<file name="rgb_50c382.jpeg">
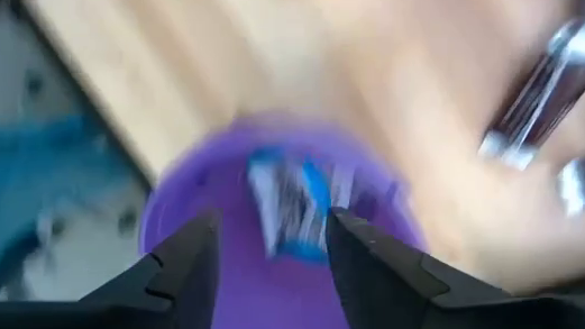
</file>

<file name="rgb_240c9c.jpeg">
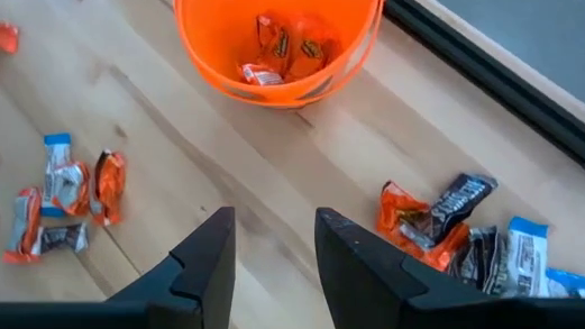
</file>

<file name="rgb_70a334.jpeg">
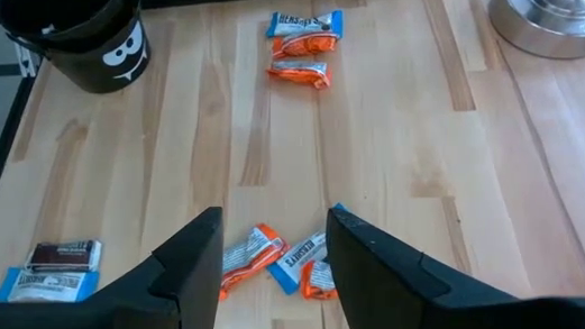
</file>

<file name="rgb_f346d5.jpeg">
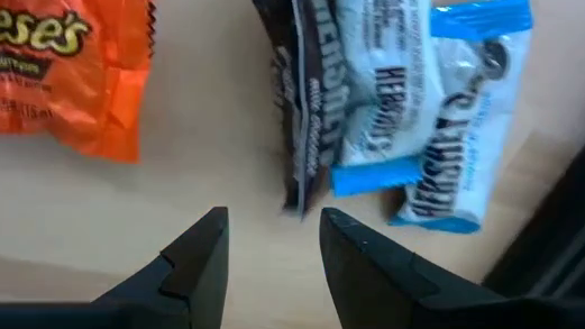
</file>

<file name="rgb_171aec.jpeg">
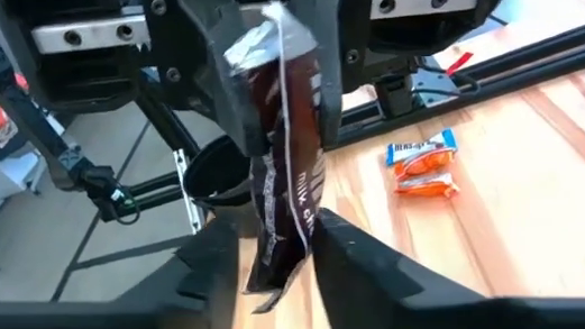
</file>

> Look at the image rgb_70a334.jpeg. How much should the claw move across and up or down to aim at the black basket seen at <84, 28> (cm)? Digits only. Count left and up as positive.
17.5, 5.7
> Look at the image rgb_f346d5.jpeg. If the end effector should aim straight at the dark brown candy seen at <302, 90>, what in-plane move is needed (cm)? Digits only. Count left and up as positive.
-0.5, 4.0
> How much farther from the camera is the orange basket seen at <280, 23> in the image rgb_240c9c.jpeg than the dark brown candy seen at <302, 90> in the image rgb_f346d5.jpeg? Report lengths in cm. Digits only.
26.1
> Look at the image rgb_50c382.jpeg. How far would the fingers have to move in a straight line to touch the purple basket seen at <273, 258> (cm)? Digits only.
17.1
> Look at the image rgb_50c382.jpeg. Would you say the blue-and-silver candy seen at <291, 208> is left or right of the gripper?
right
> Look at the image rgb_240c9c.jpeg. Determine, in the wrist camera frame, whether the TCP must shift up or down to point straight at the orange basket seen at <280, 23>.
up
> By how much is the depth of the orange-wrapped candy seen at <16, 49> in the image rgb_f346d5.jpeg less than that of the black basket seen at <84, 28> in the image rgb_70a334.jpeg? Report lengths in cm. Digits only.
26.9
